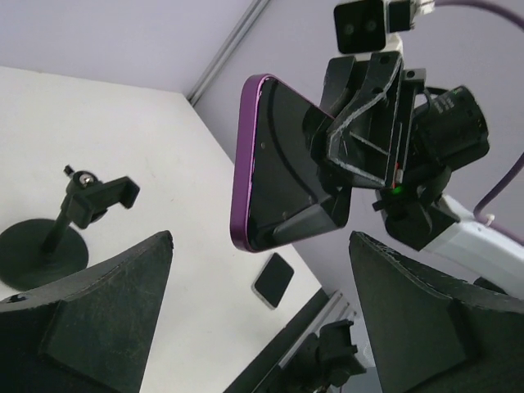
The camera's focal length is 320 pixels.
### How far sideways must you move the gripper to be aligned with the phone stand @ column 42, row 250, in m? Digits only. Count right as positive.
-0.294

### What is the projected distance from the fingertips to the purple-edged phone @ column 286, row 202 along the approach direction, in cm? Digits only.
1.2

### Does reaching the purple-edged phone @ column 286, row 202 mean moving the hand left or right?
right

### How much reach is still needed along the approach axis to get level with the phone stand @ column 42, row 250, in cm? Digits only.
13.7

